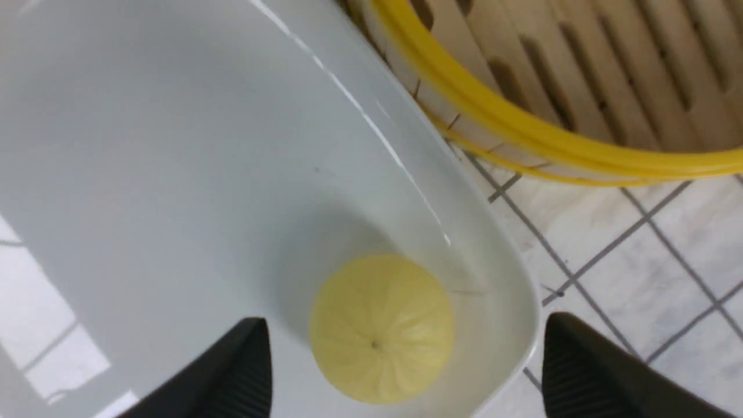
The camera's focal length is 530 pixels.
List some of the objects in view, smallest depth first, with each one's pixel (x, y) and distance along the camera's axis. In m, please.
- yellow basket: [466, 111]; 0.165 m
- yellow round object: [382, 327]; 0.184 m
- white plastic tray: [177, 172]; 0.223 m

